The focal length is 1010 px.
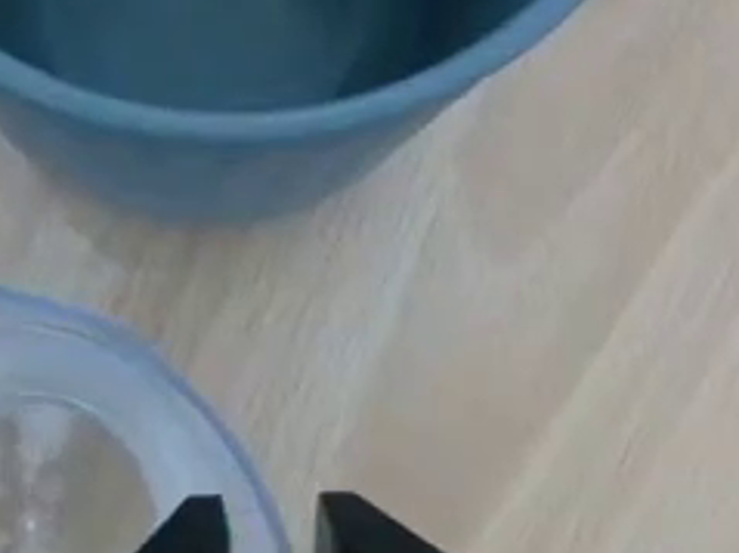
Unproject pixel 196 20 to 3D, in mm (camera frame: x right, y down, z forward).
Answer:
(-31, -45, 179)

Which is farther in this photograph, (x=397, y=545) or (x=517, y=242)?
(x=517, y=242)

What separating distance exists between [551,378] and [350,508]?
9.2 centimetres

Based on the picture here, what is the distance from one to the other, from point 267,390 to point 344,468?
19 mm

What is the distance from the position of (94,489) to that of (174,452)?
15 millimetres

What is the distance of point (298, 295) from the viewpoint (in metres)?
0.179

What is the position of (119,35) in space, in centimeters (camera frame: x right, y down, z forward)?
(-4.4, -4.3, 17.6)

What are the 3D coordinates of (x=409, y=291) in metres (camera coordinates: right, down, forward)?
(0.006, 0.003, 0.183)

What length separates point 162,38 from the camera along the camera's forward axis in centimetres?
17.8

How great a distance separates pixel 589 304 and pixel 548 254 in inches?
0.44

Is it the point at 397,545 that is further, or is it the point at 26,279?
the point at 26,279

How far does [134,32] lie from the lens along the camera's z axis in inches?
6.97

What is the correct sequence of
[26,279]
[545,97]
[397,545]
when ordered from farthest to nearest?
[545,97] → [26,279] → [397,545]

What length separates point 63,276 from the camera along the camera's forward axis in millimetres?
171

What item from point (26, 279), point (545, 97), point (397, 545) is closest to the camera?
point (397, 545)

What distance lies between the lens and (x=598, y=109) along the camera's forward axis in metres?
0.192

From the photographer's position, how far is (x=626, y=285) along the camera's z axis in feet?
0.624

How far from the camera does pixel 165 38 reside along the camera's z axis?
17.8 cm

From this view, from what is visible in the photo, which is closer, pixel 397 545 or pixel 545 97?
pixel 397 545

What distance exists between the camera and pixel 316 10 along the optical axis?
0.599 ft

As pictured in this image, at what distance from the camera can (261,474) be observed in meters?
0.174

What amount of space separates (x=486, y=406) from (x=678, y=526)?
40mm
